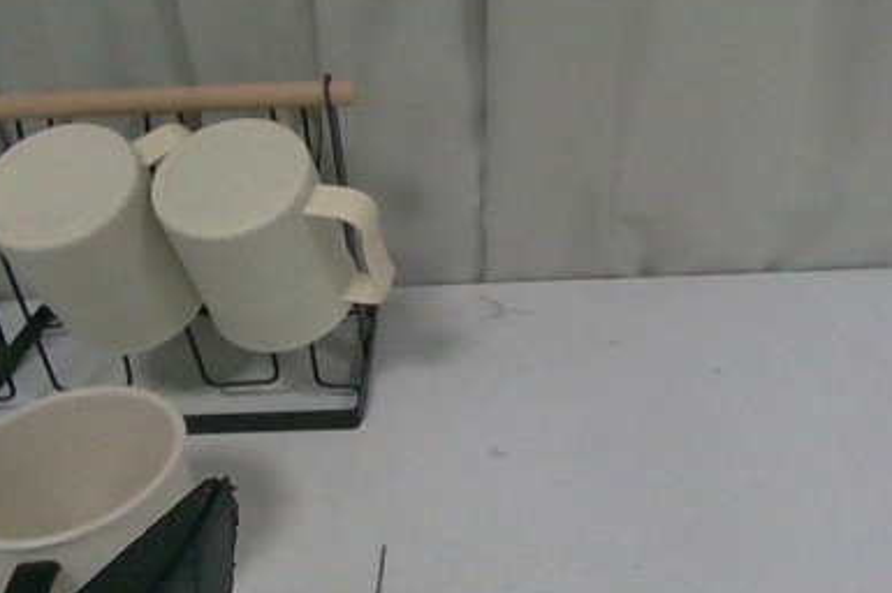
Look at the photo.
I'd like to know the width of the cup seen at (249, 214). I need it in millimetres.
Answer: roughly 83 mm
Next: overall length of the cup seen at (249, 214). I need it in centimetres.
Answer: roughly 11.8 cm
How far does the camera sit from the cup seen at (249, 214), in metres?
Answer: roughly 0.412 m
